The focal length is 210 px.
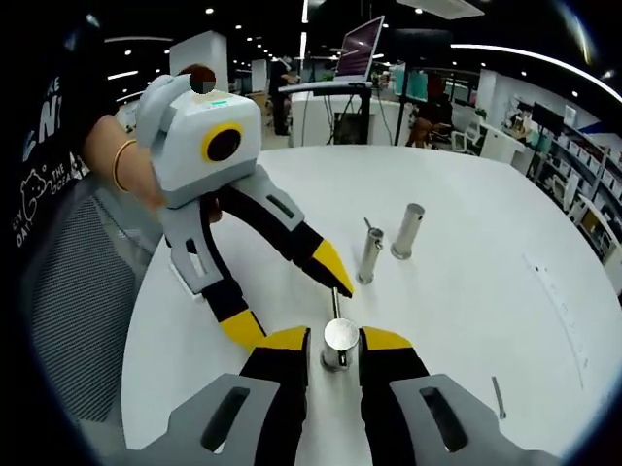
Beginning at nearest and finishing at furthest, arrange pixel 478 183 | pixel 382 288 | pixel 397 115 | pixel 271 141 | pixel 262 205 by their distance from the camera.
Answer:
pixel 262 205, pixel 382 288, pixel 478 183, pixel 397 115, pixel 271 141

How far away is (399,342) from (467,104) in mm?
6149

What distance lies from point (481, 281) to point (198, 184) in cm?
30.1

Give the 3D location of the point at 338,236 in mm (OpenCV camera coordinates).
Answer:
(18, 0, 254)

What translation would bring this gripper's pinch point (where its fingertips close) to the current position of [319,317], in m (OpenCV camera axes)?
(-0.008, 0.011, 0.050)

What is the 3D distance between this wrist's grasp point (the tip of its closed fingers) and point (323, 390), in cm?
5.7

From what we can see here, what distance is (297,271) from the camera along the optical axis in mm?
214

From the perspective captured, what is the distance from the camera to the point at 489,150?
7.336ft

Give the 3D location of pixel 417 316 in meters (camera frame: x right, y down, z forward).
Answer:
(0.090, 0.076, 0.173)

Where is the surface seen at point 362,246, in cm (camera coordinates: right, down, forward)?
(4.5, 1.1, 24.2)

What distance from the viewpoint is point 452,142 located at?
1.794m

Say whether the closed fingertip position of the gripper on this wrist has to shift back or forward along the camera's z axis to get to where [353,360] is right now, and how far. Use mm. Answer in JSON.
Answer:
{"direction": "forward", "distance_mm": 19}

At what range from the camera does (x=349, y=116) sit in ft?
5.932

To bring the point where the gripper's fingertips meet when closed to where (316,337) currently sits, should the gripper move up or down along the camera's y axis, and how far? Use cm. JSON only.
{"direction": "down", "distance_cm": 2.4}

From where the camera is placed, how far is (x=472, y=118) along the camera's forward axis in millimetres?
2434

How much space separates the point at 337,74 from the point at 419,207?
0.770 meters

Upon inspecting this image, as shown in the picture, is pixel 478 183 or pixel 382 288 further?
pixel 478 183

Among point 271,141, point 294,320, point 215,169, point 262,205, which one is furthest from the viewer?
point 271,141

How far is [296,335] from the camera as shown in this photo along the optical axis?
0.321 feet

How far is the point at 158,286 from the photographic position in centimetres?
18.5

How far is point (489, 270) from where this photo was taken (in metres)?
0.207

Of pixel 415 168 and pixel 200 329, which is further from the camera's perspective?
pixel 415 168

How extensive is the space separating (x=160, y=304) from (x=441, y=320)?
300 mm

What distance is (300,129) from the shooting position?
1783 millimetres

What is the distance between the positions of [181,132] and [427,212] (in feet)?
1.066

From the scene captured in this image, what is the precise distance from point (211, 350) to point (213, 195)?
0.440 ft

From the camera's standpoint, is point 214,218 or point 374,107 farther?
point 374,107
